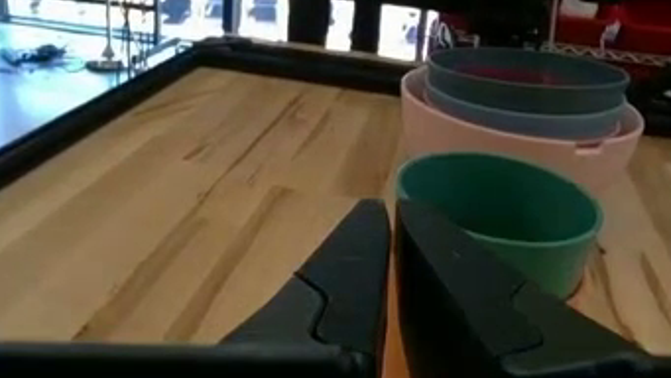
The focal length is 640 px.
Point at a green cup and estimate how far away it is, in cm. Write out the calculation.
Location: (522, 209)
Edges: (433, 155), (588, 255)
Span in pixels = sqrt((588 - 433)^2 + (255 - 155)^2) = 184 px
Actual span ≈ 6.9 cm
Distance = focal length * actual span / span in pixels = 640 * 6.9 / 184 = 24.0 cm
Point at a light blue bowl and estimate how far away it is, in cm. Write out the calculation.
Location: (579, 128)
Edges: (432, 105), (618, 124)
Span in pixels = sqrt((618 - 432)^2 + (124 - 105)^2) = 187 px
Actual span ≈ 12.8 cm
Distance = focal length * actual span / span in pixels = 640 * 12.8 / 187 = 43.8 cm
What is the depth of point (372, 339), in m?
0.061
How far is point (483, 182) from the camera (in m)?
0.265
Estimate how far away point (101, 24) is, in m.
3.376
